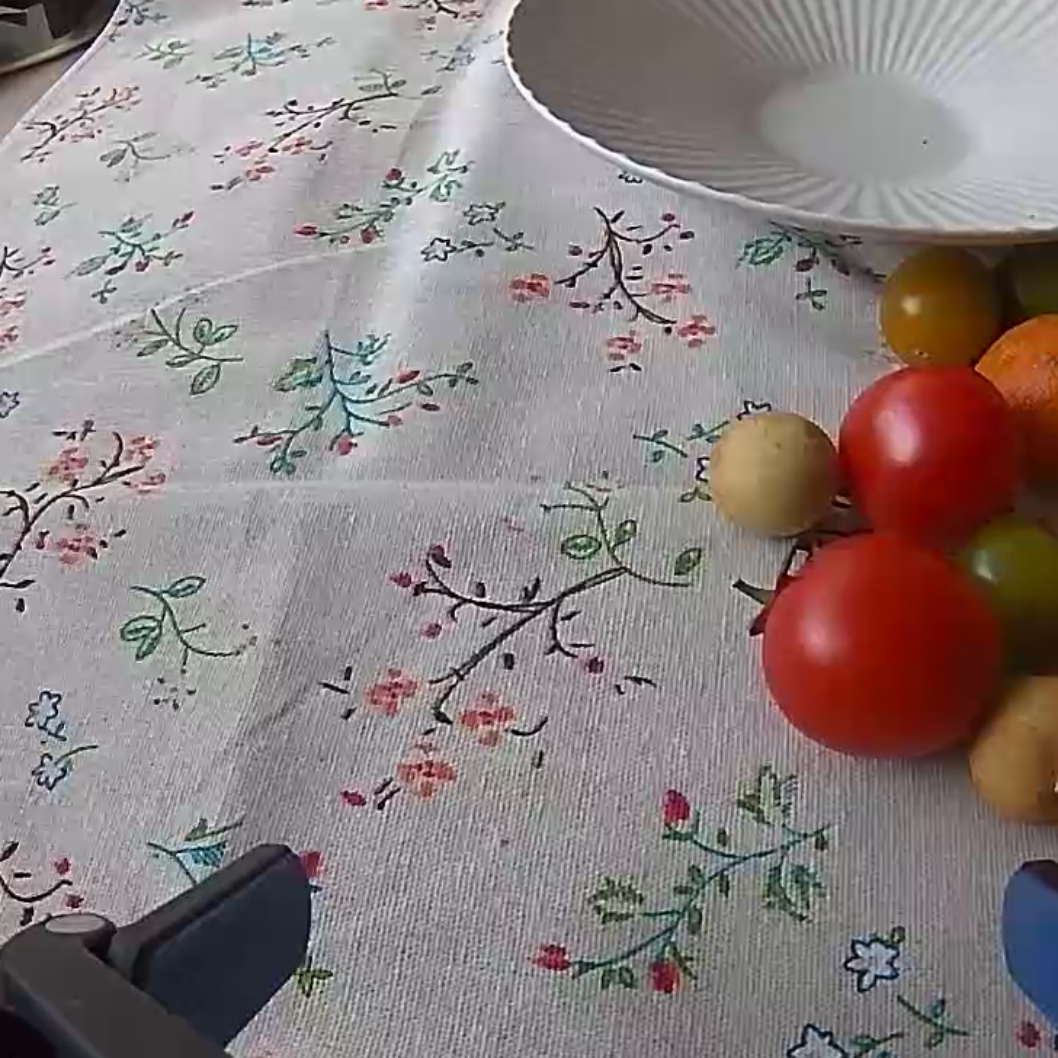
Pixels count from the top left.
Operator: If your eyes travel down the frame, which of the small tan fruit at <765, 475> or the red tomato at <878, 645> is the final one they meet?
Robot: the red tomato
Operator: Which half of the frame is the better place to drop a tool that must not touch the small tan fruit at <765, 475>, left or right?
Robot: left
